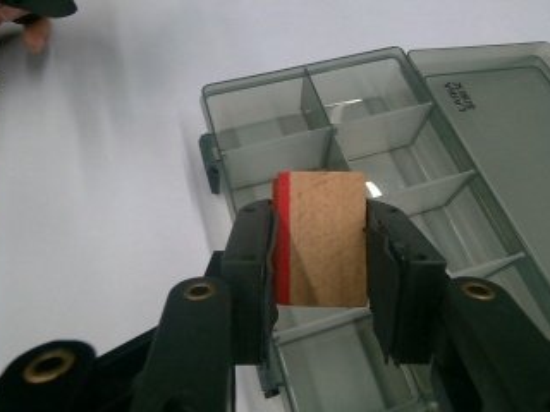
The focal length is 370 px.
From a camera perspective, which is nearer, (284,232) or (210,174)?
(284,232)

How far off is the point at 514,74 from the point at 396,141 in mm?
118

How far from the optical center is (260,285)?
0.069 metres

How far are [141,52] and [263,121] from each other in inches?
4.55

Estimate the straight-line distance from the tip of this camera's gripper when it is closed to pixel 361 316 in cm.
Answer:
10.6

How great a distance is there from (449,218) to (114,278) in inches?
7.93

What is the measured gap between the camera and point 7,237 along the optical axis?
22.3 cm

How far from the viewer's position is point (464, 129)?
0.783ft

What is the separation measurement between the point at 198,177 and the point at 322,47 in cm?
14.7

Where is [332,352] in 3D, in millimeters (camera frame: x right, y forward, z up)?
(30, 194, -77)

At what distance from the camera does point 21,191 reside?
23.7 cm

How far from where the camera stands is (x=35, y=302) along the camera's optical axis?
0.207 metres

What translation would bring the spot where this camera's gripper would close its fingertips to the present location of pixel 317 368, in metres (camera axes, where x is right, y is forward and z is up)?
(0.010, 0.079, -0.075)

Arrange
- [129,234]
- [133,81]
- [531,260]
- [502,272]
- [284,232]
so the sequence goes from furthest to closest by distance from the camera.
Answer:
[133,81], [129,234], [502,272], [531,260], [284,232]

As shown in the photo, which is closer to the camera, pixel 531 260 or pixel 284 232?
pixel 284 232

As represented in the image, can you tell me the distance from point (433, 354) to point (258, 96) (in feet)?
0.636

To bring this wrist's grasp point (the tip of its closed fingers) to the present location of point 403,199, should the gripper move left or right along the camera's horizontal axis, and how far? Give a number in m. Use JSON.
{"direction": "right", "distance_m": 0.057}

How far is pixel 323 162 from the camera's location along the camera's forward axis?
0.235 meters

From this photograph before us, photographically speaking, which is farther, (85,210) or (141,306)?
(85,210)

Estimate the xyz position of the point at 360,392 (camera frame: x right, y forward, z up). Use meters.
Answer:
(0.043, 0.187, -0.094)

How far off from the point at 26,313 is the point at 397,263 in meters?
0.212

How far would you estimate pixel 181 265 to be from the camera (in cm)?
21.6

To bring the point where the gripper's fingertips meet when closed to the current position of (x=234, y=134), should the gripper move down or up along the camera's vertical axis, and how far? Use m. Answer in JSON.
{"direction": "up", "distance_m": 0.057}

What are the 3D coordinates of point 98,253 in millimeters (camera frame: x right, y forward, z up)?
(-102, 219, -27)

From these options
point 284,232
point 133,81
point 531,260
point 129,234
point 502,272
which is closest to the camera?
point 284,232

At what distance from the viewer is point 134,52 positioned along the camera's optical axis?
288 mm

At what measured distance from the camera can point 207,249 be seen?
22.0cm
